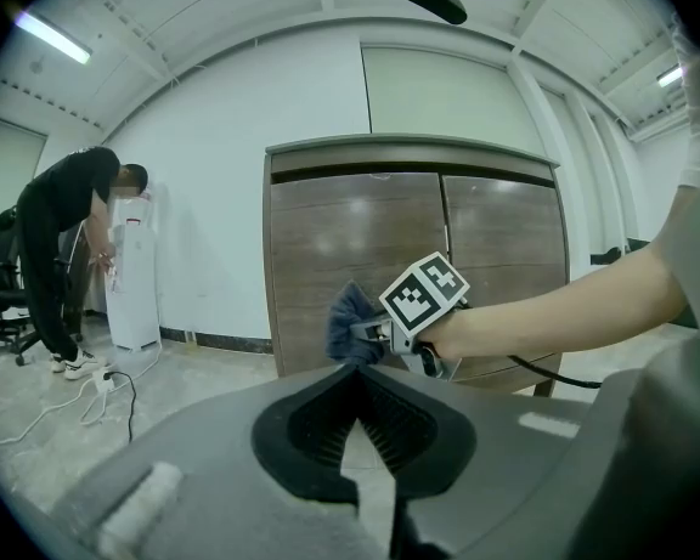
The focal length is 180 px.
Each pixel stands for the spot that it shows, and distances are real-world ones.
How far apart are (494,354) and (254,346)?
1.072 metres

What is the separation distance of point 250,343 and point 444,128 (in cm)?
187.4

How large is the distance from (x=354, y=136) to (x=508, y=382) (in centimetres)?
68.1

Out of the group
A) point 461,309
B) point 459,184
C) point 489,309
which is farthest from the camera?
point 459,184

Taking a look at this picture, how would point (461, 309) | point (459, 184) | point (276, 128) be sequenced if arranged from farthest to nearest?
1. point (276, 128)
2. point (459, 184)
3. point (461, 309)

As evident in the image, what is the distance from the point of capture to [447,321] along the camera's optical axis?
0.669ft

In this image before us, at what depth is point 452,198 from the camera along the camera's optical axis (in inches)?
12.99

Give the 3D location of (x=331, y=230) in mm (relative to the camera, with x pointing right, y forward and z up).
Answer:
(-37, 349, 98)

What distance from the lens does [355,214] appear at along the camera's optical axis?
345 millimetres

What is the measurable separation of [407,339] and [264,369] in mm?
835

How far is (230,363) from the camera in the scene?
812 mm

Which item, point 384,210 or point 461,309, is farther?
point 384,210

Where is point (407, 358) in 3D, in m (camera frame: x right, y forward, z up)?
(0.083, 0.245, -0.114)

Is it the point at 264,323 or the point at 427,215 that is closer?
the point at 427,215

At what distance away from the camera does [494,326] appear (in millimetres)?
174

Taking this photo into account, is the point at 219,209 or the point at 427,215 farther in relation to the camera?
the point at 219,209

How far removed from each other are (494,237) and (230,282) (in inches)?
45.40

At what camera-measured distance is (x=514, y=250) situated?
32.4 centimetres

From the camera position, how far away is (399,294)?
21.2cm

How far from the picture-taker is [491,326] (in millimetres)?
175

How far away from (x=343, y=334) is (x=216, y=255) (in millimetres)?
998

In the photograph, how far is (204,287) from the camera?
0.937 metres

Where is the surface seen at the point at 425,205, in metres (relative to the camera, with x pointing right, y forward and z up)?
(0.152, 0.336, 0.149)
